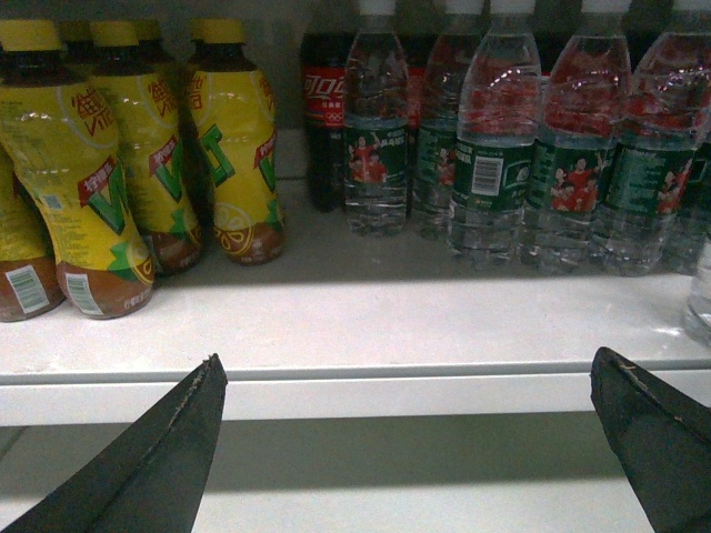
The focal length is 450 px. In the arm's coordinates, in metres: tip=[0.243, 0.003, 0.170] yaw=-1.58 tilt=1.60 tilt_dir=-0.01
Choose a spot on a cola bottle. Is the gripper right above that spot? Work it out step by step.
Cola bottle: pixel (324, 101)
Spot straight below the gripper: below the image
Error right in the image ~ -0.048 m
Error up in the image ~ 0.412 m
Image right, in the arm's axes = (cos(yaw), sin(yaw)) = (cos(-1.58), sin(-1.58)) = (-0.009, -1.000)
Image up, in the arm's axes = (-sin(yaw), cos(yaw)) = (1.000, -0.009)
Move = error right * image right + error up * image up = -0.048 * (-0.009, -1.000) + 0.412 * (1.000, -0.009) = (0.412, 0.044) m
Goal = tip + move = (0.243, 0.003) + (0.412, 0.044) = (0.655, 0.047) m
Length of the move = sqrt(0.412**2 + 0.044**2) = 0.414 m
Lined up (within 0.02 m)? 0.414 >= 0.02, so no
